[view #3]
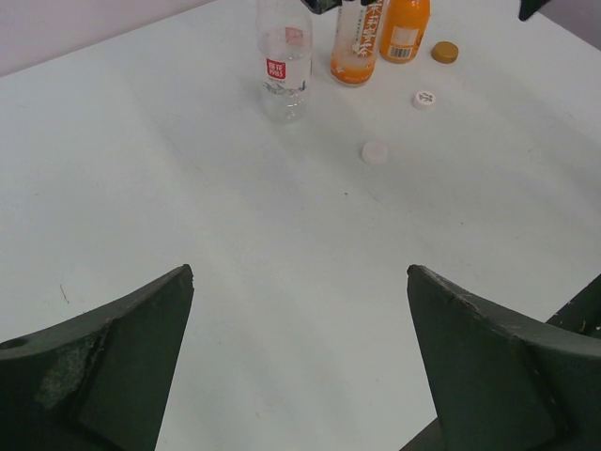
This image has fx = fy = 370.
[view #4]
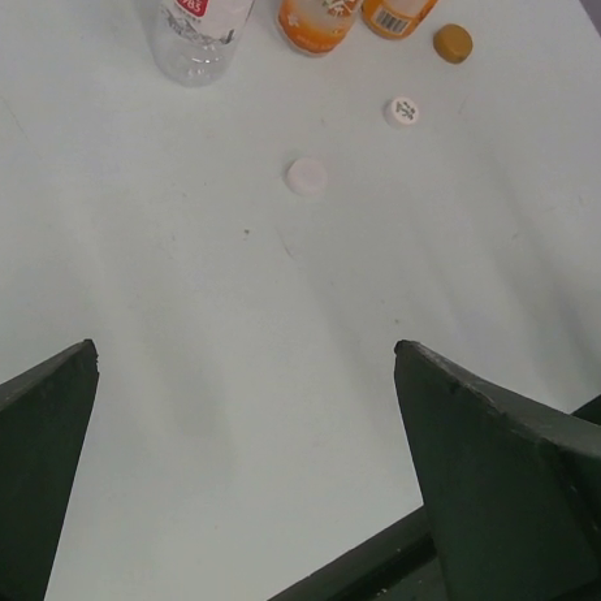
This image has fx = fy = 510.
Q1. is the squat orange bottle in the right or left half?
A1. Right.

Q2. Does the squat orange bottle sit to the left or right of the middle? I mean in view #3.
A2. Right.

